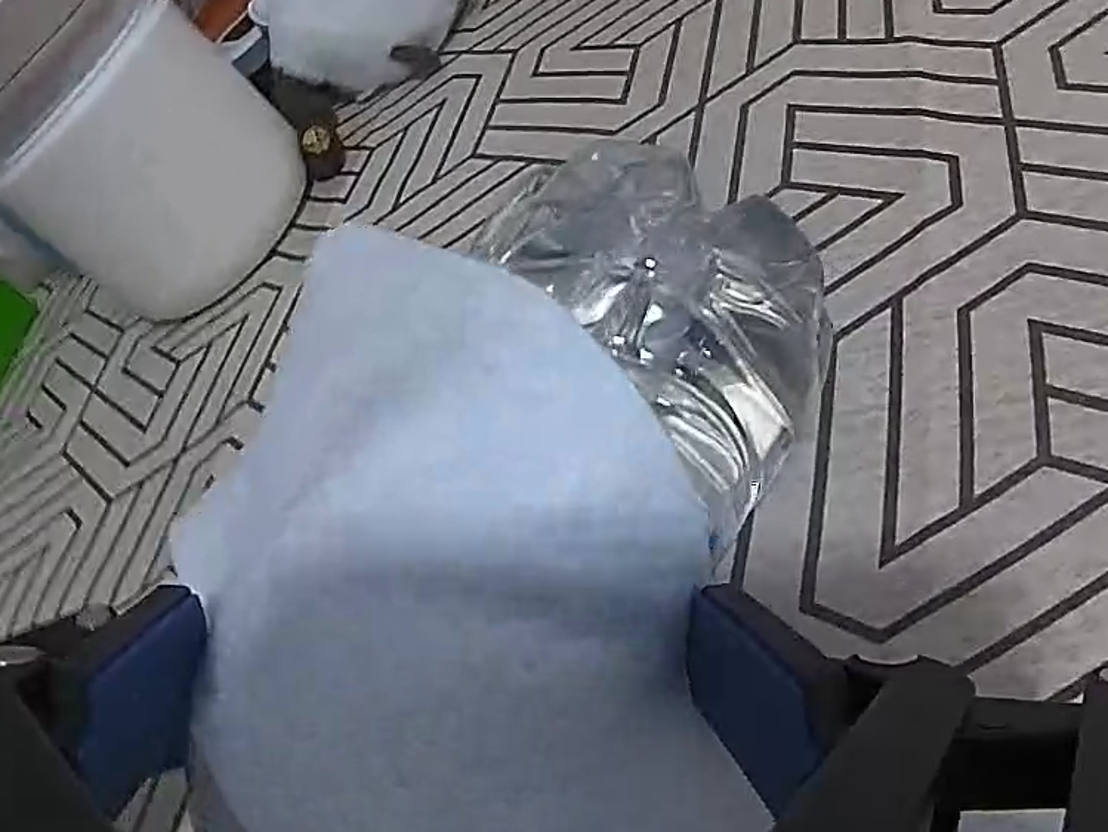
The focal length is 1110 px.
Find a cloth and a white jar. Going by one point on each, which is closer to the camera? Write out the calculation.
Cloth: at (448, 560), depth ≈ 13.4 cm
White jar: at (161, 173), depth ≈ 36.6 cm
Comparison: 13.4 < 36.6
Closer to the camera: cloth
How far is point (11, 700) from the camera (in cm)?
8.6
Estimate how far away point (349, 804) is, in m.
0.13
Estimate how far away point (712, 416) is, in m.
0.16
